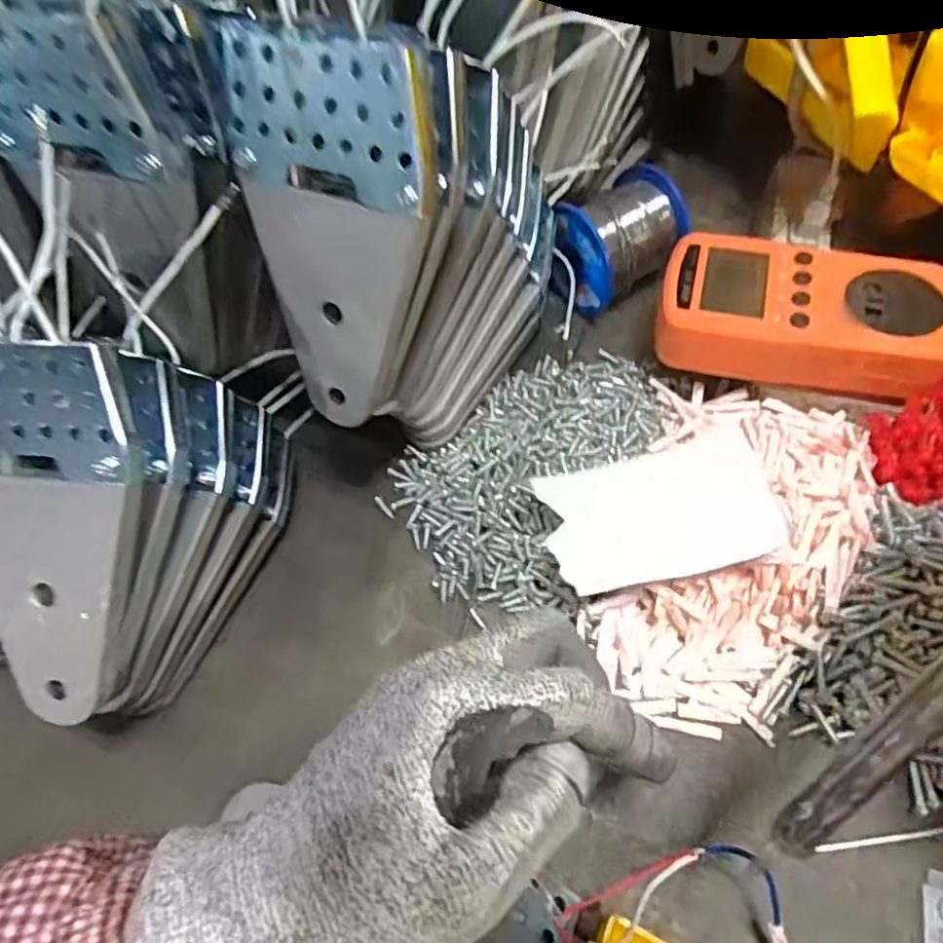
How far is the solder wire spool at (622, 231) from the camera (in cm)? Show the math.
Endpoints: (557, 251), (679, 188)
Actual size ≈ 7.8 cm
Size in pixels = √((679 - 557)² + (251 - 188)²) = 137 px
Focal length ≈ 640 px
Distance from the camera = focal length · actual size / size in pixels = 640 · 7.8 / 137 = 36.4 cm
